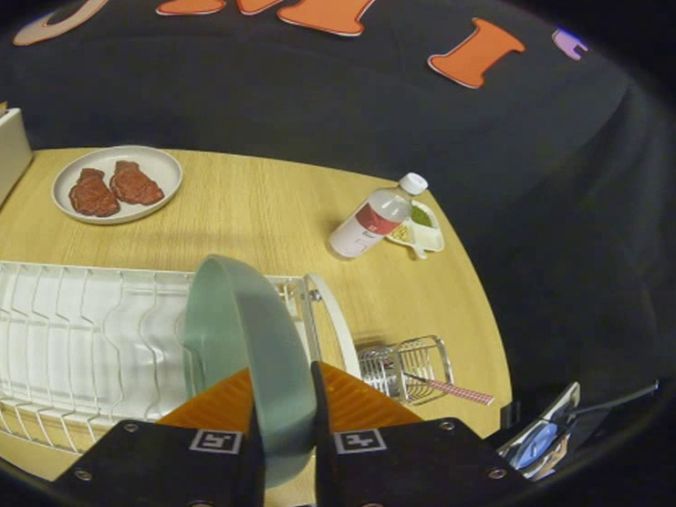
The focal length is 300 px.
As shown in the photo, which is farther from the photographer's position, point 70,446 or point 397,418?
point 70,446

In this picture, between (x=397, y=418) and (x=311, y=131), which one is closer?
(x=397, y=418)

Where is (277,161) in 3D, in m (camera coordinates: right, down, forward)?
(-0.105, -0.195, 0.520)

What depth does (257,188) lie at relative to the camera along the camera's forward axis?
0.458 metres

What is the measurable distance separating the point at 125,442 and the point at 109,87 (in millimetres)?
539

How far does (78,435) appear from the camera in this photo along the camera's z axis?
0.153m

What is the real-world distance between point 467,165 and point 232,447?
773 mm

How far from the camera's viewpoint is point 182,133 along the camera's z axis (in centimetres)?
43.7

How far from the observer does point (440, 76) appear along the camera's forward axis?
0.449 meters

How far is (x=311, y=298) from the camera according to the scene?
30.3cm

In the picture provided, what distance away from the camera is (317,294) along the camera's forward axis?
0.295 meters

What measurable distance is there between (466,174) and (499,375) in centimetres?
54.0

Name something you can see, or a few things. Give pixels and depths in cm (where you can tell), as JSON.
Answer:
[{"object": "basket", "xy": [412, 359]}, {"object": "plate", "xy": [246, 355]}, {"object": "dish rack", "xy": [54, 345], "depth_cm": 18.9}, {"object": "spoon", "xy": [452, 390], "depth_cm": 29.8}]

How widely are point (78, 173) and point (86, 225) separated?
0.359 ft

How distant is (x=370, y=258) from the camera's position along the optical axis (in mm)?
485

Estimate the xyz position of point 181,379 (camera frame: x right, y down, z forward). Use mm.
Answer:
(-153, 148, 246)

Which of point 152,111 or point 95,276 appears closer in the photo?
point 95,276

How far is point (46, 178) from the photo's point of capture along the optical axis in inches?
10.88
